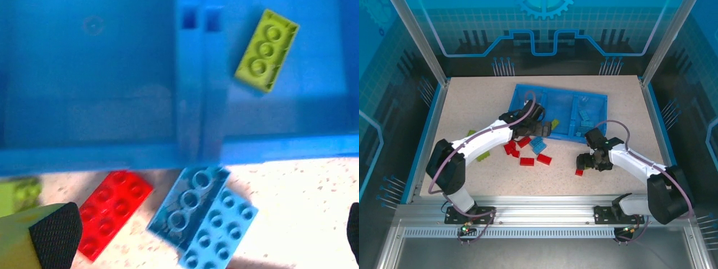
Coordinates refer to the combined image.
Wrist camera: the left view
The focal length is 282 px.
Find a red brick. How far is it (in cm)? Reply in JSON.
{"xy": [113, 212], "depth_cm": 19.5}
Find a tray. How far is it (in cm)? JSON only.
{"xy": [87, 155], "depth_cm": 16.3}
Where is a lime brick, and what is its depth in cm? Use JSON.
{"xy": [267, 49], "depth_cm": 23.3}
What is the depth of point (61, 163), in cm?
16.2
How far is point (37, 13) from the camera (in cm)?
22.2
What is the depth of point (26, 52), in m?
0.217
